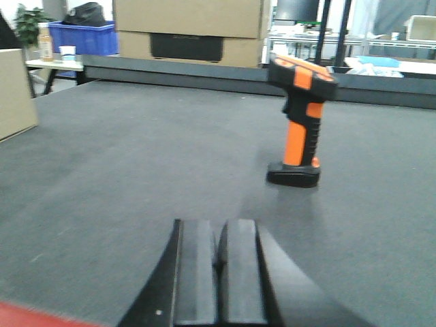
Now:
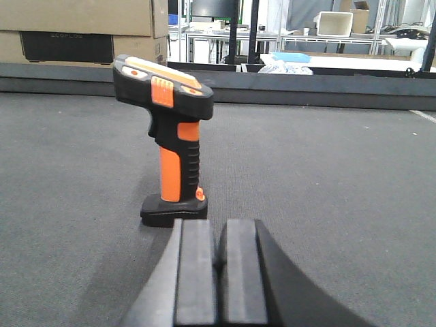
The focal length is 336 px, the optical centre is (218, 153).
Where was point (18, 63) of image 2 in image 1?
[145, 59]
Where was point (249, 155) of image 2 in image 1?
[348, 143]
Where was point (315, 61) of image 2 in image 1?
[405, 66]
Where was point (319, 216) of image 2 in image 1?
[417, 192]
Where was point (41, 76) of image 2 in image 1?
[162, 71]
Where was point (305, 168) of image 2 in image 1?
[402, 156]
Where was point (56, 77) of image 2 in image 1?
[174, 72]
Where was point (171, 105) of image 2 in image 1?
[308, 88]
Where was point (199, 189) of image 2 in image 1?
[315, 158]
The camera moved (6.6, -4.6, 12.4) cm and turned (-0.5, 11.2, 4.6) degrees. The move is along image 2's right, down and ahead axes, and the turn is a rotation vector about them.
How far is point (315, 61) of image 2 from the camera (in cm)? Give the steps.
Match in image 1: (405, 66)
Lens distortion: small
With the camera's turn undone = (405, 66) rotated by (0.5, -11.2, -4.6) degrees = (320, 59)
Shift in x = 320 - 315 = 5 px, too small to triangulate
Depth ≈ 224.9 cm
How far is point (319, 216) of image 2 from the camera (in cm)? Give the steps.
Match in image 1: (417, 192)
Lens distortion: small
With the camera's turn undone = (417, 192) rotated by (0.5, -11.2, -4.6) degrees = (339, 174)
Shift in y = 174 - 216 = -42 px
Pixels from centre = 174 - 153 = 21 px
Depth = (focal length * move down - pixels from centre * move ahead) / shift = (336 * (-4.6) - 21 * 12.4) / (-42) = (-1545.6 - 260.4) / (-42) = -1806 / (-42) = 43.0 cm
